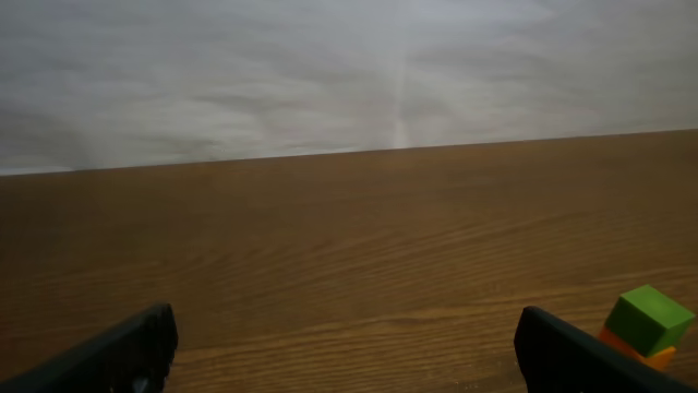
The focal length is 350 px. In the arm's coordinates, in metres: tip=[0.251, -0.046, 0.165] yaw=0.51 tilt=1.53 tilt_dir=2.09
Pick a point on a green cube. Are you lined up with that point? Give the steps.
Green cube: at (648, 320)
Spot straight below the gripper: below the picture
Error right in the picture ≈ 0.181 m
Error up in the picture ≈ 0.087 m
Picture right, in the arm's axes = (cos(yaw), sin(yaw)) = (cos(0.51), sin(0.51)) = (0.873, 0.488)
Picture up, in the arm's axes = (-sin(yaw), cos(yaw)) = (-0.488, 0.873)
Move = error right · picture right + error up · picture up = 0.181 · (0.873, 0.488) + 0.087 · (-0.488, 0.873) = (0.116, 0.164) m
Goal = tip + move = (0.251, -0.046) + (0.116, 0.164) = (0.367, 0.118) m
Distance to move = √(0.116² + 0.164²) = 0.201 m
Lined up (within 0.02 m)? 0.201 ≥ 0.02, so no
